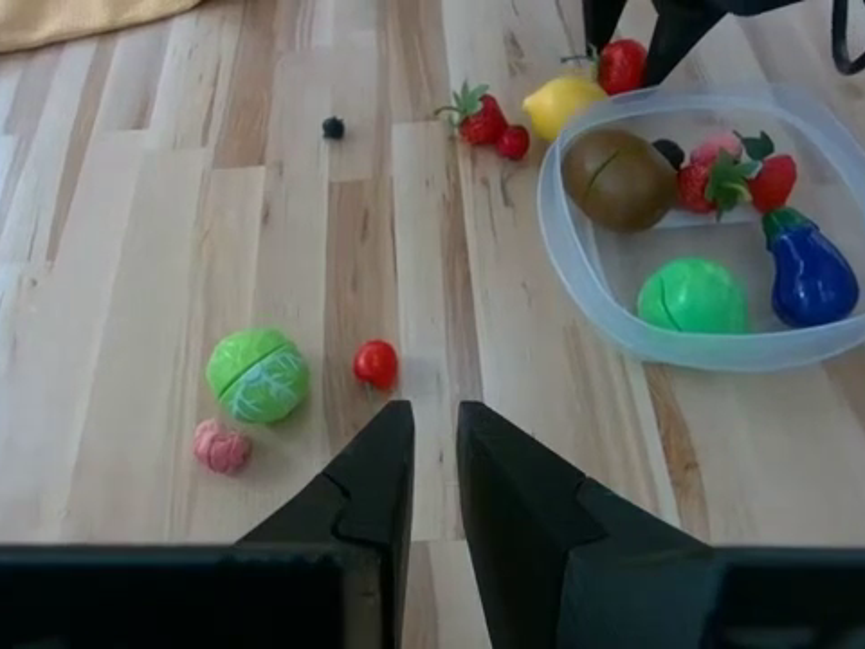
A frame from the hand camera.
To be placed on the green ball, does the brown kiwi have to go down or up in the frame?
down
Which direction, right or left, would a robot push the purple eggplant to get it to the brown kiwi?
left
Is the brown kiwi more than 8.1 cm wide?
no
